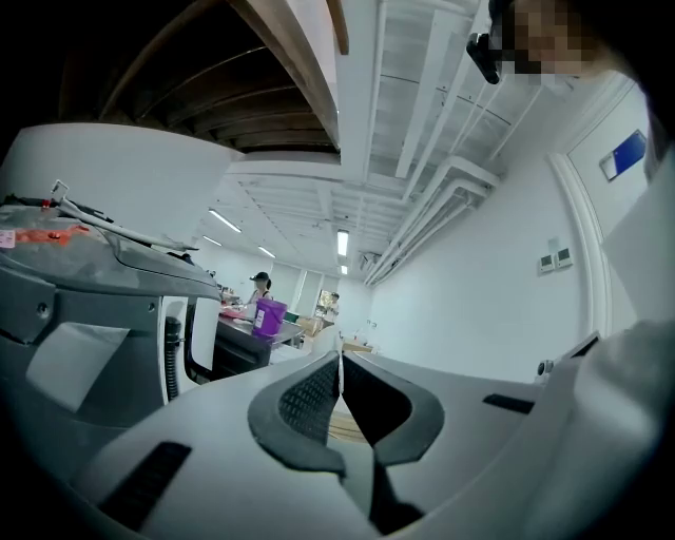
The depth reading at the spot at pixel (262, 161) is 1.53 metres.
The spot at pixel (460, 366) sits 1.00 metres from the camera.
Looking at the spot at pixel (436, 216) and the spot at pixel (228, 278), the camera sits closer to the spot at pixel (436, 216).
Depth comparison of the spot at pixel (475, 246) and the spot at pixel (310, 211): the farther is the spot at pixel (310, 211).
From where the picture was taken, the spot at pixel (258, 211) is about 3.20 metres away.
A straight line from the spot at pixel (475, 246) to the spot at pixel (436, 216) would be 0.73 metres long.
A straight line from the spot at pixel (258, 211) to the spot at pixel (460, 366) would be 4.11 metres long.
